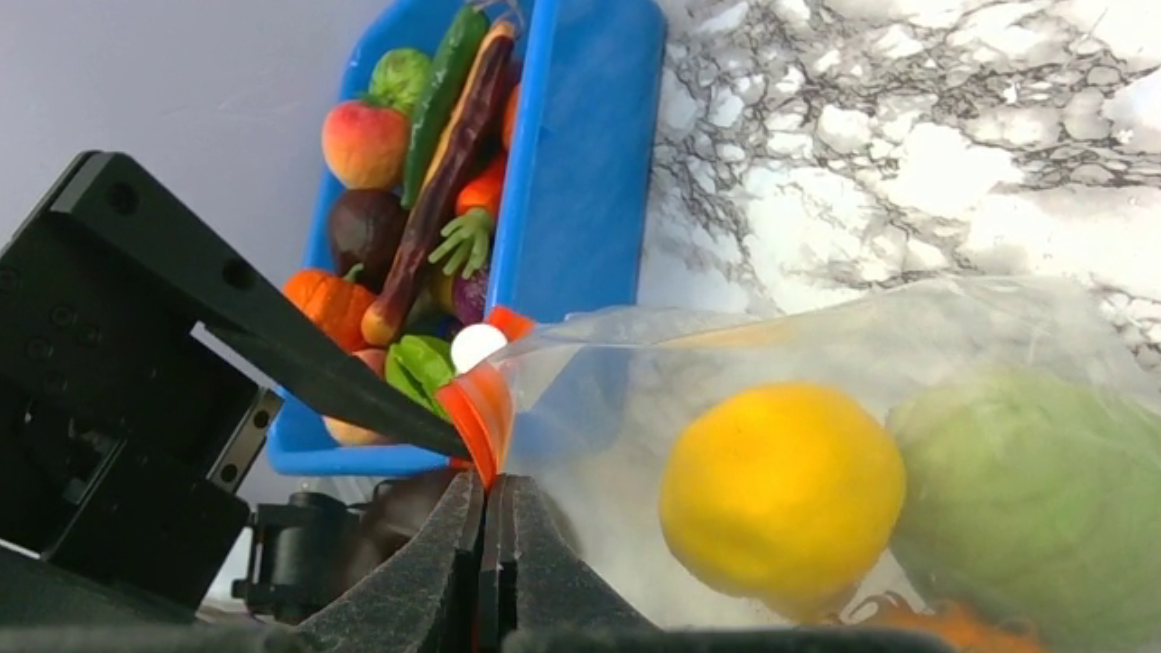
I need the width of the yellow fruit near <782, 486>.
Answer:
7.0 cm.
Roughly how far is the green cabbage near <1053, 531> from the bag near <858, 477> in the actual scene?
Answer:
6.6 cm.
